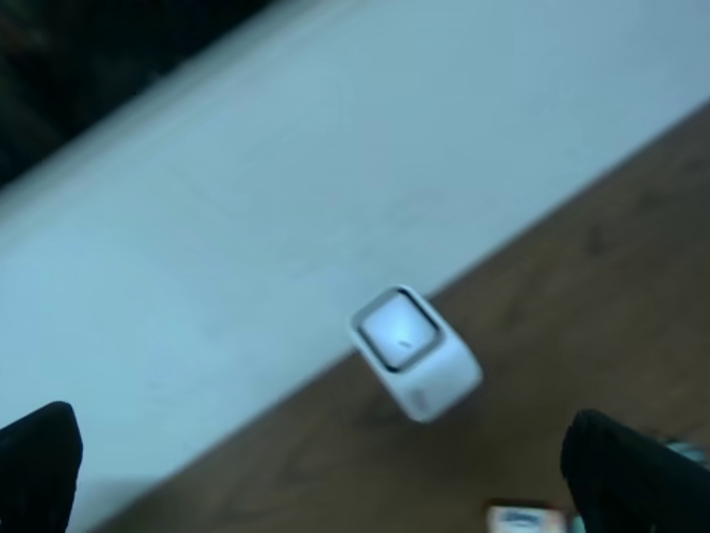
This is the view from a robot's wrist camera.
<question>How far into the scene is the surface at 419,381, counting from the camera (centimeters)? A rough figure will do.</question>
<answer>About 47cm</answer>
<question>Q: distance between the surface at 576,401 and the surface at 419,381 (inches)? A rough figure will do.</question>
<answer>About 6in</answer>
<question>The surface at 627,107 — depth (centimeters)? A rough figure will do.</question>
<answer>About 60cm</answer>
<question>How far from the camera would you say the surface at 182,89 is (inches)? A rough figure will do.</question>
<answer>About 16in</answer>
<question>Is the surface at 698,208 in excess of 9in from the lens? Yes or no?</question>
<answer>Yes</answer>
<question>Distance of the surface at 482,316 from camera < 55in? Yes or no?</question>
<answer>Yes</answer>
